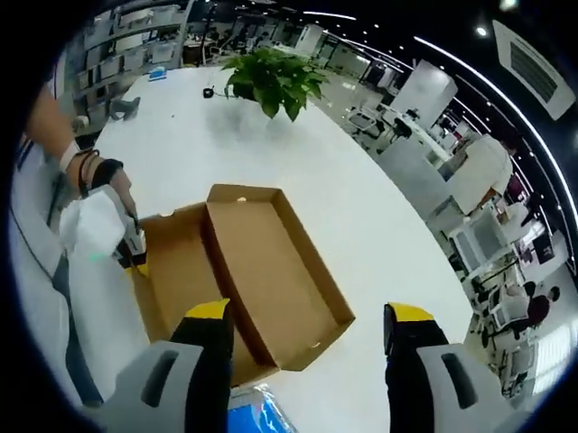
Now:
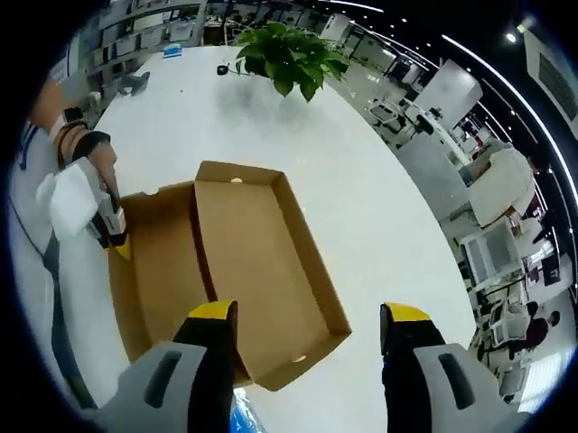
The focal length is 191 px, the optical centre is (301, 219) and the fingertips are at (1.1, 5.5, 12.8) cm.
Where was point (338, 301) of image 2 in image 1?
[341, 296]
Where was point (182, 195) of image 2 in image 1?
[196, 215]
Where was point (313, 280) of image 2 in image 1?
[318, 280]
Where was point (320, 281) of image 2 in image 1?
[324, 280]
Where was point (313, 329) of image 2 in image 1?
[322, 321]
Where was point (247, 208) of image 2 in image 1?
[254, 223]
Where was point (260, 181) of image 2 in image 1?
[261, 199]
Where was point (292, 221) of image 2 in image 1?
[293, 231]
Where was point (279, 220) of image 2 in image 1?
[282, 232]
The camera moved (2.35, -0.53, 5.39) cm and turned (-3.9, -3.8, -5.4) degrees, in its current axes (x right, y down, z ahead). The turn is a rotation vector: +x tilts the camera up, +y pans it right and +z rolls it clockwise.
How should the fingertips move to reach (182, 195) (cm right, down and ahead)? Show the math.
In image 1: (196, 215)
Lens distortion: too large to triangulate
Depth by eye: about 26.6 cm
Right of the camera: about -19.4 cm
Down from the camera: about -3.9 cm
Offset = (right, down, depth) - fingertips = (-19.4, -3.9, 26.6) - (1.1, 5.5, 12.8) = (-20.5, -9.4, 13.8) cm
Between the fingers? no
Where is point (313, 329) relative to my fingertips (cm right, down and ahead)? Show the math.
In image 1: (322, 321)
Lens distortion: too large to triangulate
Depth by eye: about 25.5 cm
Right of the camera: about 1.9 cm
Down from the camera: about 16.9 cm
Offset = (right, down, depth) - fingertips = (1.9, 16.9, 25.5) - (1.1, 5.5, 12.8) = (0.8, 11.4, 12.7) cm
Between the fingers? no
